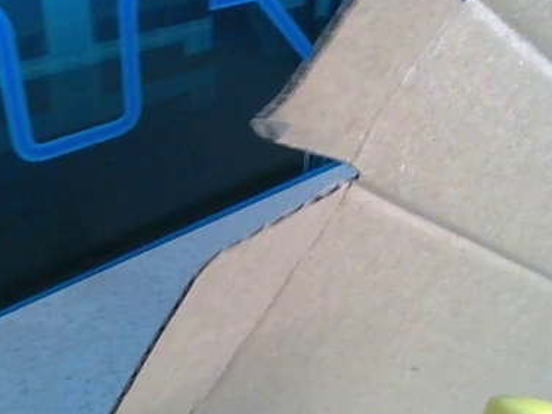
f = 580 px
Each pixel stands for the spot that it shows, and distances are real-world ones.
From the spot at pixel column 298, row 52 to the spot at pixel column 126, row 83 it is 0.234 m.
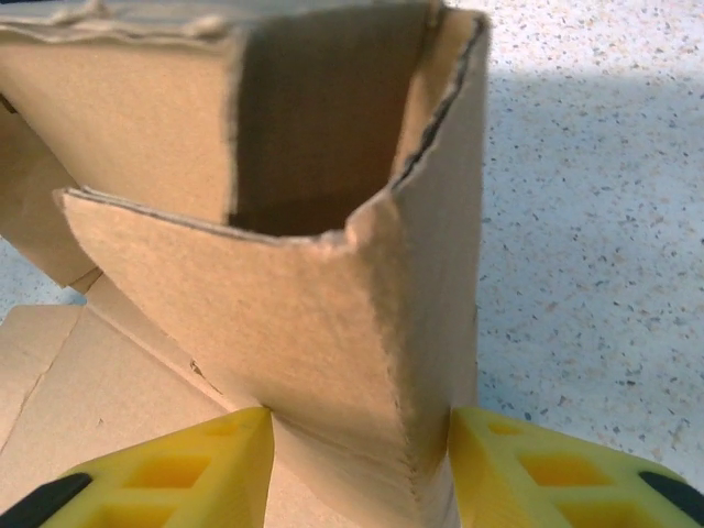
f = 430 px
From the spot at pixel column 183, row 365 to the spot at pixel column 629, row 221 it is 0.256 m.
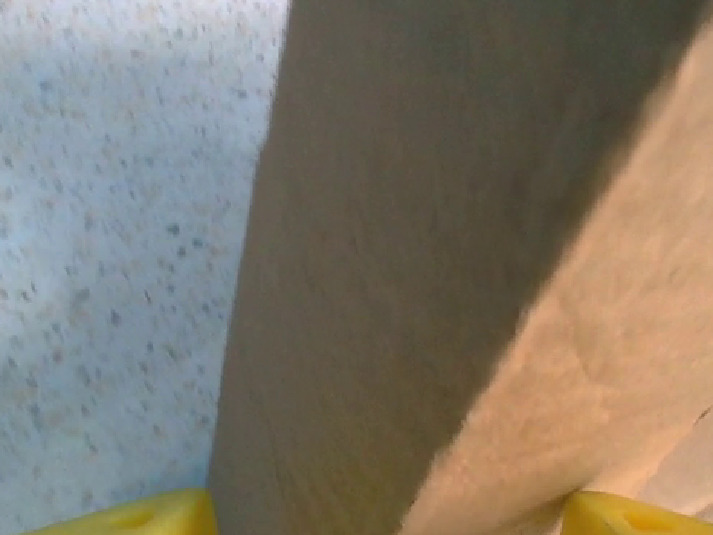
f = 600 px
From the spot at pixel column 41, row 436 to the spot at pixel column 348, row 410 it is 0.113 m.
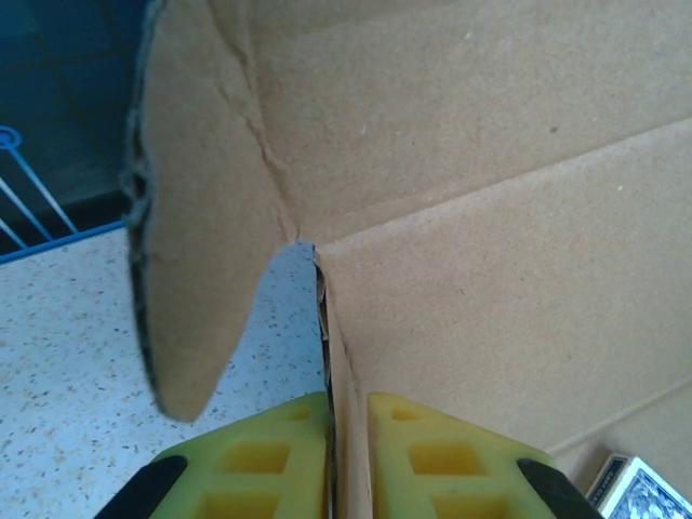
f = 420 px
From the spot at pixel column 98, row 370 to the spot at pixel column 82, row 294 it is 0.060 m.
